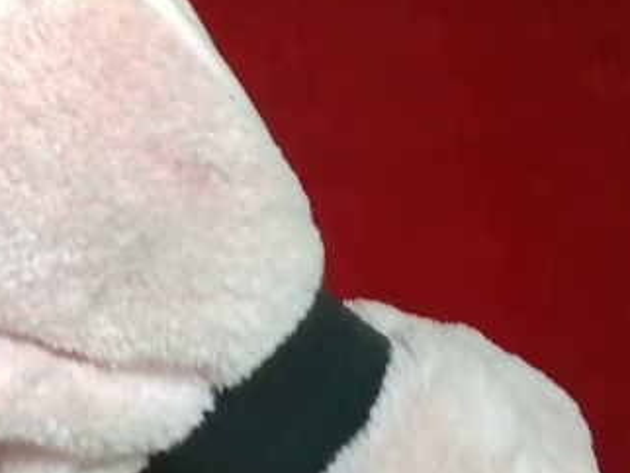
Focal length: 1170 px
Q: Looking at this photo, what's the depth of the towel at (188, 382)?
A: 210 millimetres
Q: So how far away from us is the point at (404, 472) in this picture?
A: 224 millimetres
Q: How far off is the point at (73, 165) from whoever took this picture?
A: 194 millimetres
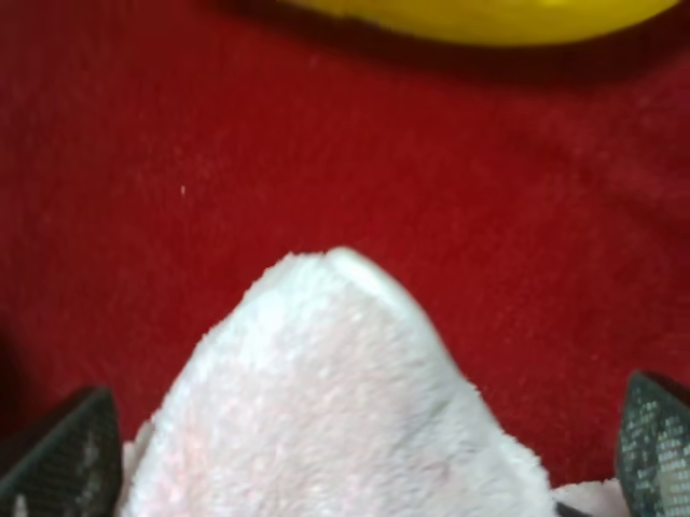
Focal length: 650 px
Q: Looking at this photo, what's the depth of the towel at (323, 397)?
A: 110 millimetres
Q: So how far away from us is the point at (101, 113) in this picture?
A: 183 millimetres
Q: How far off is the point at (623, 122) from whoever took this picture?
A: 202 millimetres
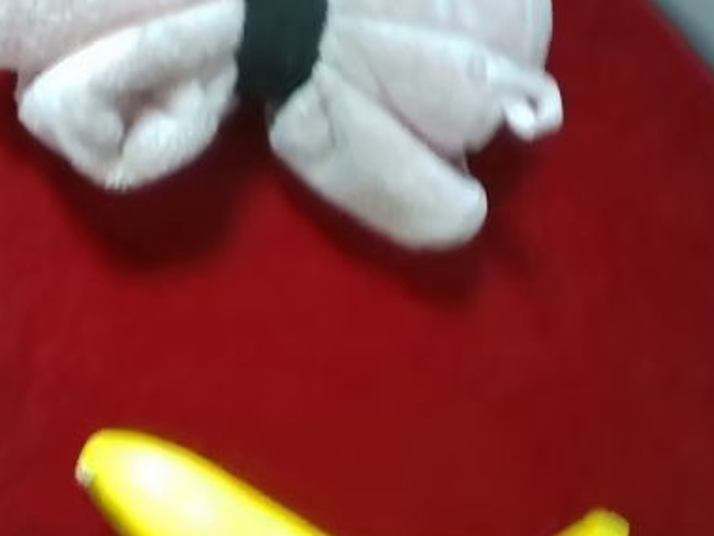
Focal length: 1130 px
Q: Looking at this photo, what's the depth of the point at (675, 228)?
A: 448 millimetres
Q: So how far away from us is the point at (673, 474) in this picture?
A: 429 millimetres
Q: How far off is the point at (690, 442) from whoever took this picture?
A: 434 millimetres
